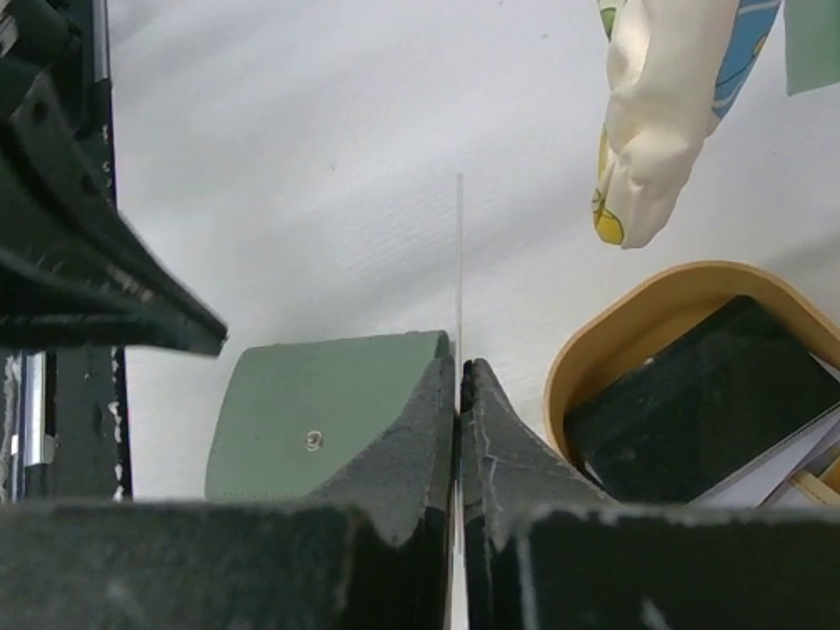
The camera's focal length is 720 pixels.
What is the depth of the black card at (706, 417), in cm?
25.9
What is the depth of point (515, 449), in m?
0.096
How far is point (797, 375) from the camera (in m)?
0.249
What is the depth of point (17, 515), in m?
0.034
